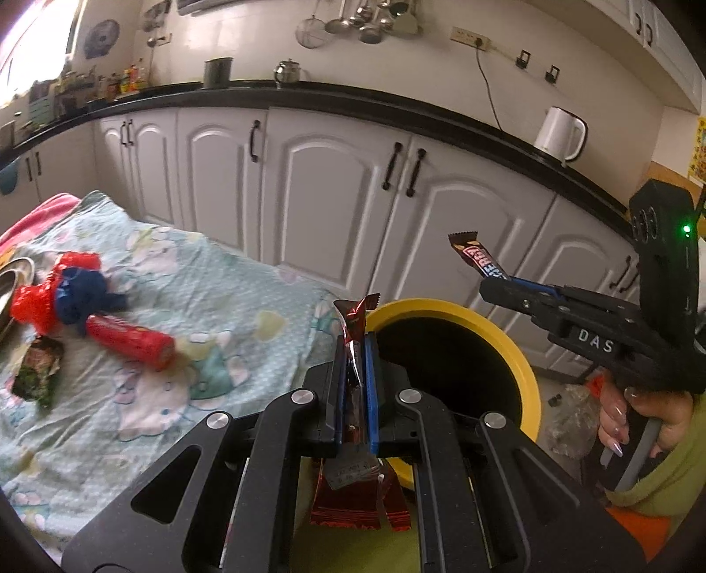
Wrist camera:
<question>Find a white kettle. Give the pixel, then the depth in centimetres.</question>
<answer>(561, 134), 67 cm</answer>
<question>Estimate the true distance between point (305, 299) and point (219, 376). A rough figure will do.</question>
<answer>roughly 12 cm</answer>
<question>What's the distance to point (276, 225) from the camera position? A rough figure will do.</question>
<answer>roughly 83 cm</answer>
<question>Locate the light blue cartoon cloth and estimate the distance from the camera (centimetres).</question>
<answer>(230, 290), 26 cm</answer>
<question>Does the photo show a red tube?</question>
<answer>yes</answer>
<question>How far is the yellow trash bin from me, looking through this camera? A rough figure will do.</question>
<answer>roughly 31 cm</answer>
